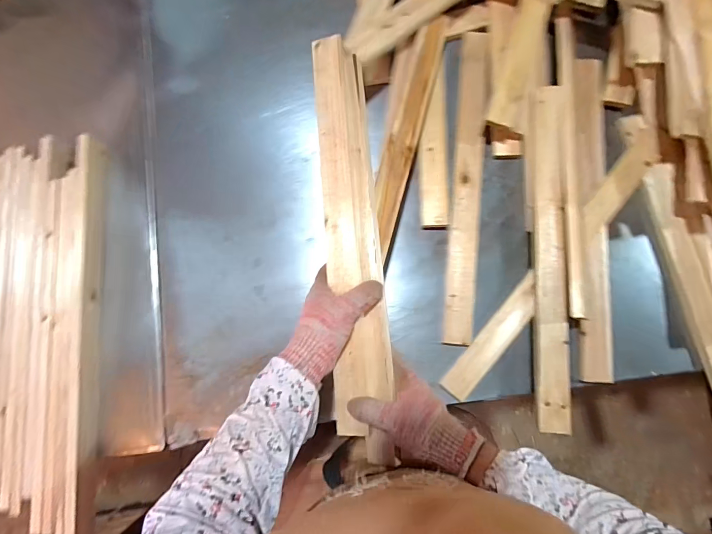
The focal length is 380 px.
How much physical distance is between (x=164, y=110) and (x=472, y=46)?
0.50 m

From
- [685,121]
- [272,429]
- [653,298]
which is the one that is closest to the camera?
[272,429]

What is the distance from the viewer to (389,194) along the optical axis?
505mm

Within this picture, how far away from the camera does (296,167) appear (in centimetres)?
60.8

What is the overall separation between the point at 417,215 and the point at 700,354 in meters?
0.45

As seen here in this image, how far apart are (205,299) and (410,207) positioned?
1.126 ft

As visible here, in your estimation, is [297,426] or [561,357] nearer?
[297,426]

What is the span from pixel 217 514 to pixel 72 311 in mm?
386

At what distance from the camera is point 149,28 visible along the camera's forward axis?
0.62 meters

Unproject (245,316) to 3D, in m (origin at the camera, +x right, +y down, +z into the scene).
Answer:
(-0.167, 0.076, 0.572)

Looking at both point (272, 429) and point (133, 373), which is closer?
point (272, 429)

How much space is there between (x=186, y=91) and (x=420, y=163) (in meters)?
0.40

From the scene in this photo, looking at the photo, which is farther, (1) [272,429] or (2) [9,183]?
(2) [9,183]

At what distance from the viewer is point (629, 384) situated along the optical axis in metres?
1.19

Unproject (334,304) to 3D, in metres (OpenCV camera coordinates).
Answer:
(-0.025, 0.042, 0.429)

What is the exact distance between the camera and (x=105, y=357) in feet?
1.89

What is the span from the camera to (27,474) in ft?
1.69

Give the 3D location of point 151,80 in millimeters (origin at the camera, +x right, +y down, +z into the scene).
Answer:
(-332, -303, 613)

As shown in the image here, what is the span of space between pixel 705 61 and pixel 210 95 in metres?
0.70

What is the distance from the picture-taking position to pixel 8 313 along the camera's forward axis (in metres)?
0.54

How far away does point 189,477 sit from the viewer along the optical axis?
0.34 meters

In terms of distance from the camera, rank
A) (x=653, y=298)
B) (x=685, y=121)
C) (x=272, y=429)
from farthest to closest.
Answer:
(x=653, y=298), (x=685, y=121), (x=272, y=429)

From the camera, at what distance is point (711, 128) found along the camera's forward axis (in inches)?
18.89
